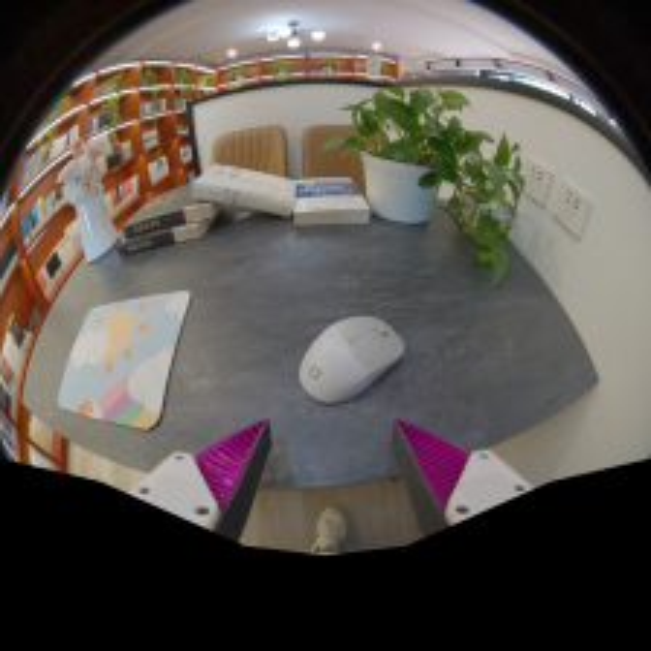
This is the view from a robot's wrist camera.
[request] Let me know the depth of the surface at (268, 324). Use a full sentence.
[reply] From the viewpoint of this photo, the surface at (268, 324) is 29.1 centimeters away.
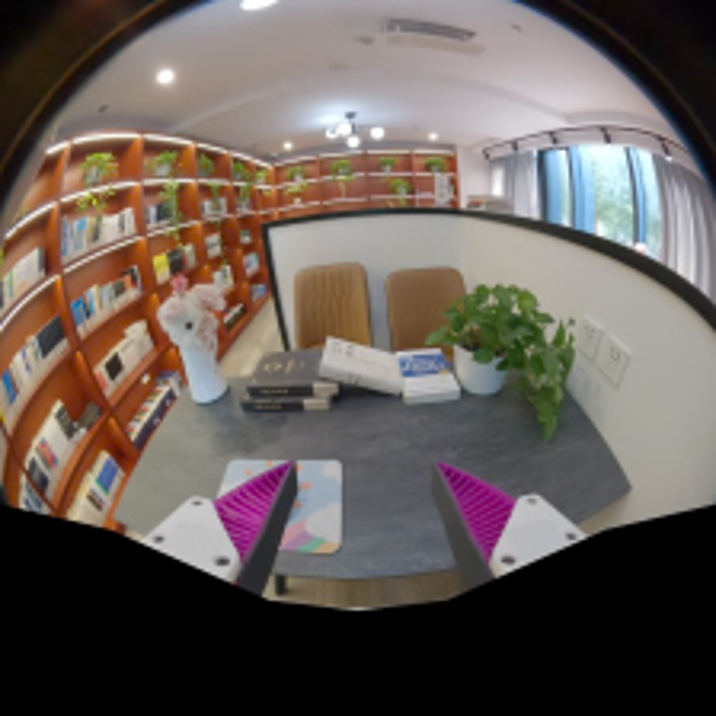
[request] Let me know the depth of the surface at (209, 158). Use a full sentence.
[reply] From the viewpoint of this photo, the surface at (209, 158) is 228.1 centimeters away.
